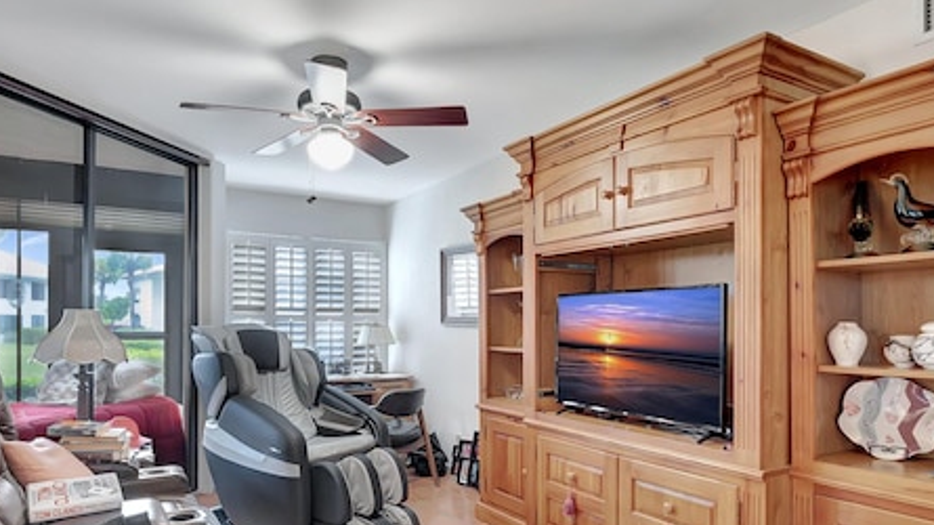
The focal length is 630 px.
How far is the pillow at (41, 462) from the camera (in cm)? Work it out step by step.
Endpoints: (2, 442), (92, 474)
Real size: about 33.9 cm
Size in the image = sqrt((92 - 2)^2 + (474 - 442)^2) = 96 px
Depth = focal length * real size / size in the image = 630 * 33.9 / 96 = 222.5 cm
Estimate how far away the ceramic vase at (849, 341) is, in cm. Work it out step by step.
Endpoints: (847, 320), (847, 367)
Real size: about 16.7 cm
Size in the image = 367 - 320 = 47 px
Depth = focal length * real size / size in the image = 630 * 16.7 / 47 = 223.9 cm
